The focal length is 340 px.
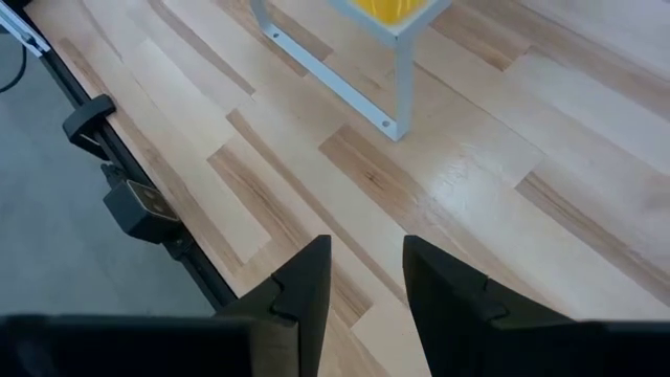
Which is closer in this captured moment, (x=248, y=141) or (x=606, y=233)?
(x=606, y=233)

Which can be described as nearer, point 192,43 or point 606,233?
point 606,233

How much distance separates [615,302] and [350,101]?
273mm

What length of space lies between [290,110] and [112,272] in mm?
1272

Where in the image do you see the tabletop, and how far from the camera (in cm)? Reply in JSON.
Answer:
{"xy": [503, 189], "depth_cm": 28.8}

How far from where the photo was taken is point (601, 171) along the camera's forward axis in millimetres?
280

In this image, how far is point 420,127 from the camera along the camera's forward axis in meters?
0.320

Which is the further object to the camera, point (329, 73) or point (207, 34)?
point (207, 34)

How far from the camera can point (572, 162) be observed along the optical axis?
0.286 meters

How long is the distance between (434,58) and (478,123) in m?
0.085

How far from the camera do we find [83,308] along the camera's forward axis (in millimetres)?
1235

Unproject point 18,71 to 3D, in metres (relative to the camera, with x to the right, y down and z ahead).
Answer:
(-1.602, -0.599, 1.711)

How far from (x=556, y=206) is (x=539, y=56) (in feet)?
0.499

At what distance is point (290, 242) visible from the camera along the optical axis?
0.990 ft

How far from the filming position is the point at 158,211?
0.293 metres

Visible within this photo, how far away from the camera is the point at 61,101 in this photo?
1.604 meters

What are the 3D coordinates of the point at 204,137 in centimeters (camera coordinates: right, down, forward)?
(-13.6, -5.5, 35.5)

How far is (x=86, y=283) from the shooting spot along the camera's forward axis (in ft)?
4.162
